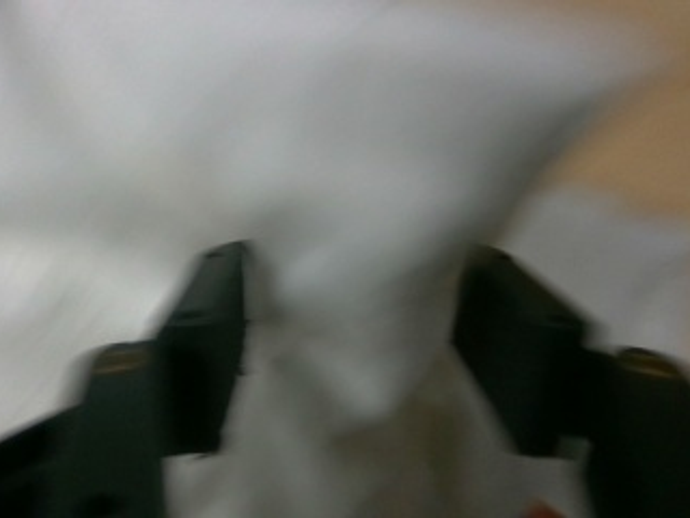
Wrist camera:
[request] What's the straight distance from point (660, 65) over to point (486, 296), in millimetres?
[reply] Around 148 mm
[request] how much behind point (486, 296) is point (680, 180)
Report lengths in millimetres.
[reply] Around 67 mm
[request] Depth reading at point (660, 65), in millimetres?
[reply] Around 182 mm
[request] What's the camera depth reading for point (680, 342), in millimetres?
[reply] Around 142 mm
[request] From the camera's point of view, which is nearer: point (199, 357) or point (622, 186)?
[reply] Point (199, 357)
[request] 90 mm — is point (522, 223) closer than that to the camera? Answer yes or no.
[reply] No
